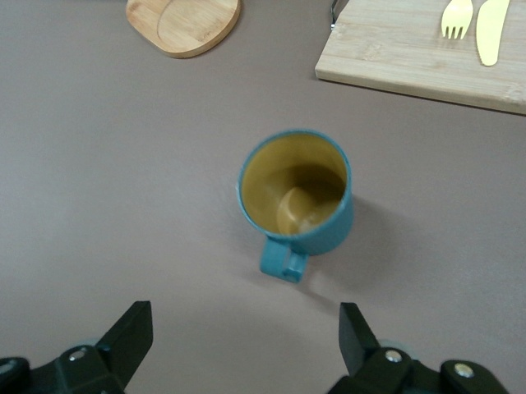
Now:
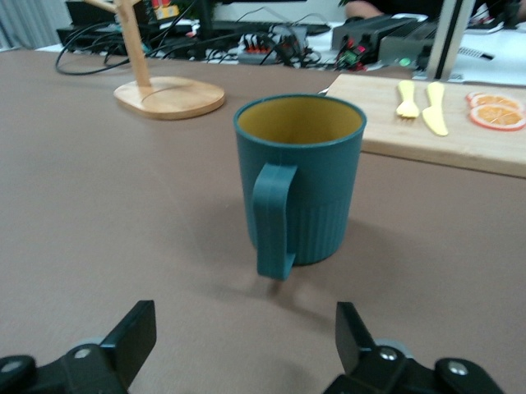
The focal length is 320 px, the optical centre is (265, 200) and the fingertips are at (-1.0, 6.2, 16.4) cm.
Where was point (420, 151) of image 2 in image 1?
[454, 95]
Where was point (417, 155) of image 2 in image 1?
[450, 98]
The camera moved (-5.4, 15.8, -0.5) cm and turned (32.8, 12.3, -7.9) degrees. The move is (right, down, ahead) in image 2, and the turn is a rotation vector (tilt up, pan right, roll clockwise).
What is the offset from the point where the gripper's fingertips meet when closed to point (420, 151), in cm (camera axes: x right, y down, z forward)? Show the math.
Same point in image 1: (454, 95)
Lens distortion: small
With the camera's turn undone = (454, 95) rotated by (-32.8, -12.3, 7.9) degrees = (369, 305)
Parallax in y = 305 - 151 = 154 px
Pixels from centre = 305 - 200 = 105 px
Depth = (focal length * move down - pixels from centre * move ahead) / parallax = (320 * 15.8 - 105 * (-0.5)) / 154 = (5056 - (-52.5)) / 154 = 5108.5 / 154 = 33.2 cm
Right of the camera = (x - centre x) * depth / focal length = (420 - 265) * 33.2 / 320 = 16.1 cm
Down from the camera = (y - centre y) * depth / focal length = (151 - 200) * 33.2 / 320 = -5.1 cm
Offset = (right, down, depth) - fingertips = (16.1, -5.1, 33.2) - (-1.0, 6.2, 16.4) = (17.1, -11.3, 16.8) cm
Between the fingers? no
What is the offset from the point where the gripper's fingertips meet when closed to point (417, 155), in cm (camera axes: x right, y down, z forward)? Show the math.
Same point in image 1: (450, 98)
Lens distortion: small
With the camera's turn undone = (450, 98) rotated by (-32.8, -12.3, 7.9) degrees = (366, 307)
Parallax in y = 307 - 155 = 152 px
Pixels from centre = 307 - 200 = 107 px
Depth = (focal length * move down - pixels from centre * move ahead) / parallax = (320 * 15.8 - 107 * (-0.5)) / 152 = (5056 - (-53.5)) / 152 = 5109.5 / 152 = 33.6 cm
Right of the camera = (x - centre x) * depth / focal length = (417 - 265) * 33.6 / 320 = 16.0 cm
Down from the camera = (y - centre y) * depth / focal length = (155 - 200) * 33.6 / 320 = -4.7 cm
Offset = (right, down, depth) - fingertips = (16.0, -4.7, 33.6) - (-1.0, 6.2, 16.4) = (17.0, -10.9, 17.2) cm
Between the fingers? no
